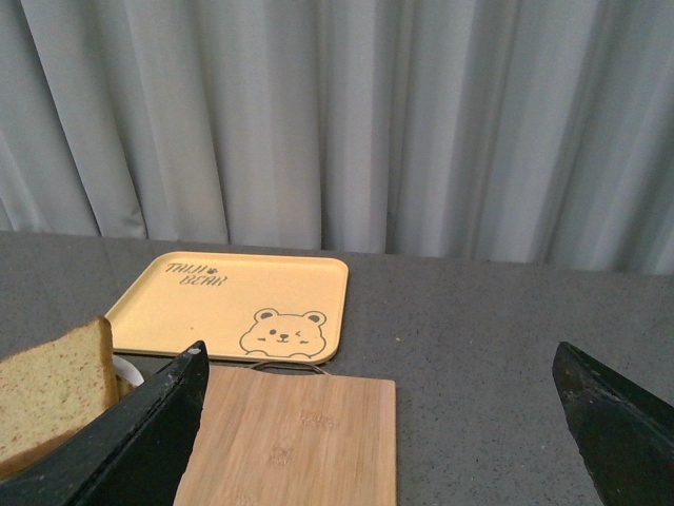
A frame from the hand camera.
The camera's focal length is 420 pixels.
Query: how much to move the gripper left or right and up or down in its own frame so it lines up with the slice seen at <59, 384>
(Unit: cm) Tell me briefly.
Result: Shift 25.2 cm left and 20.8 cm down.
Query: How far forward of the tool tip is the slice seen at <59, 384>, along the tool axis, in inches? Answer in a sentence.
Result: Along where the gripper points, the separation between its tips and the slice seen at <59, 384> is 7.2 in.
